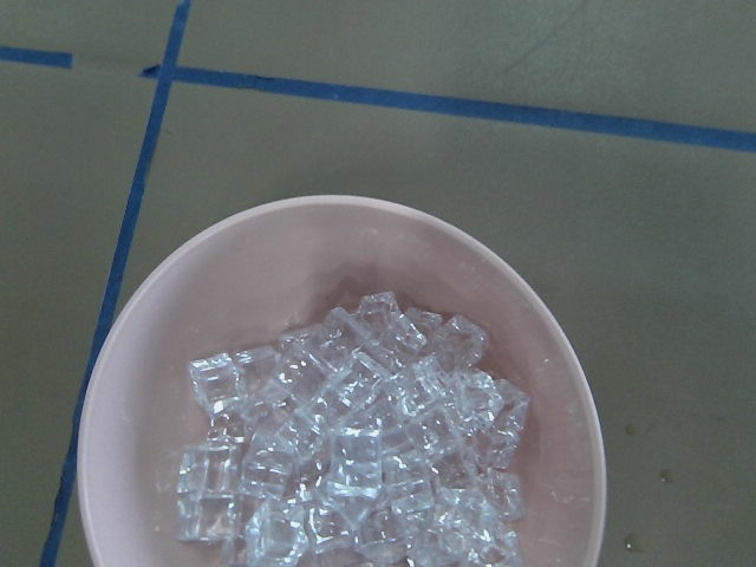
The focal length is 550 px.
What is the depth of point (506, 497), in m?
0.240
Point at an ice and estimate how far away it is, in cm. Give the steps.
Position in the image: (216, 383)
Edges: (210, 357), (223, 411)
Span in the image = √((223 - 210)² + (411 - 357)²) = 56 px
True span ≈ 2.8 cm
Depth = focal length · true span / span in the image = 550 · 2.8 / 56 = 27.5 cm
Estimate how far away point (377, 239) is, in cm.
23.4
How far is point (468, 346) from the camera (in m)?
0.259
